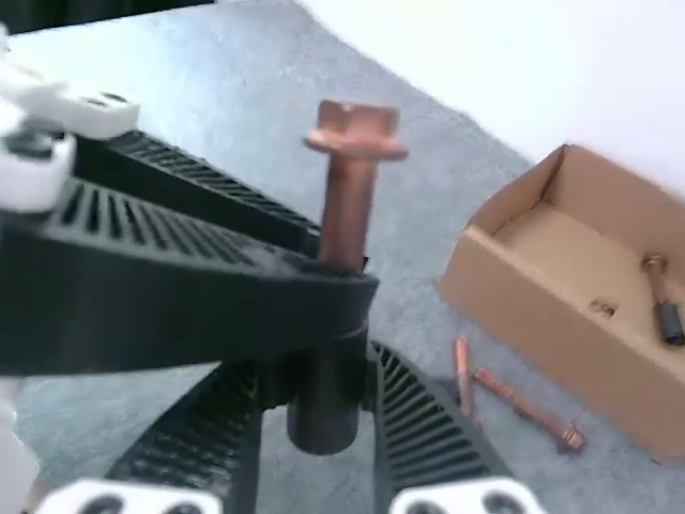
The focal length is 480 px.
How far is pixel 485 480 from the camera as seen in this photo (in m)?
0.078

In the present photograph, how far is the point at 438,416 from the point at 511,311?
25.3 cm

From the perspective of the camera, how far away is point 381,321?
355 mm

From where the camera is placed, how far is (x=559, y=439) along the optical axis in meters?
0.307

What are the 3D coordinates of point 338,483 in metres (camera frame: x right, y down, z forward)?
(-0.008, 0.127, 0.273)

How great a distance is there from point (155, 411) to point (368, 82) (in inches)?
18.82

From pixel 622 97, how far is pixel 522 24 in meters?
0.119

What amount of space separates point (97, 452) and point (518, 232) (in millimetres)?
368

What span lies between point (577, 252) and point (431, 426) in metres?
0.400

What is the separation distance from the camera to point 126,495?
0.070 meters

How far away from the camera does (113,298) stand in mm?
64

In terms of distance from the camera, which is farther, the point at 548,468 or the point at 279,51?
the point at 279,51

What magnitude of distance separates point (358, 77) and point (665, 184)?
0.372 m

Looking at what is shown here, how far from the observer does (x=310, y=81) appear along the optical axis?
595mm

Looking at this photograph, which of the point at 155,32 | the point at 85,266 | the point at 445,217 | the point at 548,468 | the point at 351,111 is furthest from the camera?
the point at 155,32

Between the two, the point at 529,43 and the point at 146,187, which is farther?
the point at 529,43

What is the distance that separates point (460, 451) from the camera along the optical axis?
8.6 centimetres

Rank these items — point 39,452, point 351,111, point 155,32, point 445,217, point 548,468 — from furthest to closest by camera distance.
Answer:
point 155,32 > point 445,217 > point 548,468 > point 39,452 > point 351,111

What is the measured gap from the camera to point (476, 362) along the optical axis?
1.129ft

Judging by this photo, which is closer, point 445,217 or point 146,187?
point 146,187

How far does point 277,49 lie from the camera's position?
0.642 meters

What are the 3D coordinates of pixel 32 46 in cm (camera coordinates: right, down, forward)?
(-36.7, -24.2, 55.1)

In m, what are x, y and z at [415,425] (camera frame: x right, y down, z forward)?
(0.012, 0.033, 0.094)
